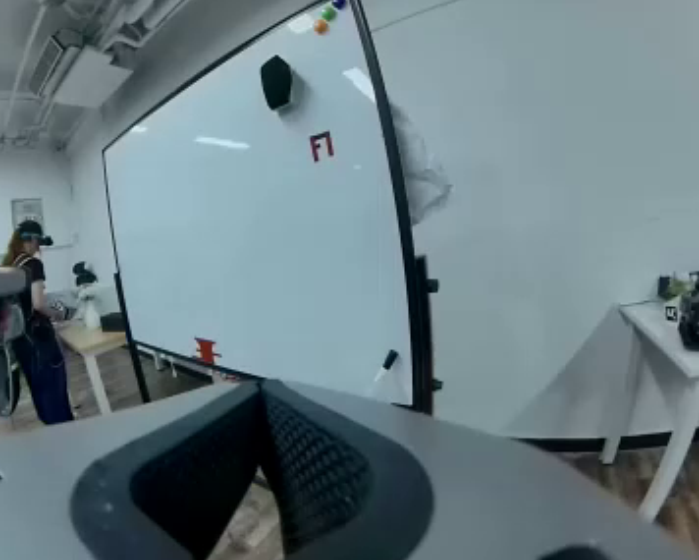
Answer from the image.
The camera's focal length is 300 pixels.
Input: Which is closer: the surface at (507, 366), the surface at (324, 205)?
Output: the surface at (324, 205)
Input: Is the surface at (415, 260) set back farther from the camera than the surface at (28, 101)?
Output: nope
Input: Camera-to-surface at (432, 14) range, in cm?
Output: 111 cm
